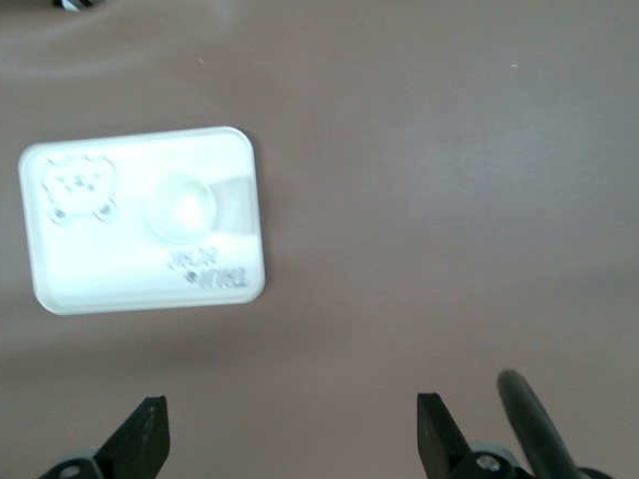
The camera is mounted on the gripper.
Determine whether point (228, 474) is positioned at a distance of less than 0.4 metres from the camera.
nope
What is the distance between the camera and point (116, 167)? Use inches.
21.7
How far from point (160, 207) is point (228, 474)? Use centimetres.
37.1
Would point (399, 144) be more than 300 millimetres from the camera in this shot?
yep
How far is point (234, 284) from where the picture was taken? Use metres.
0.545
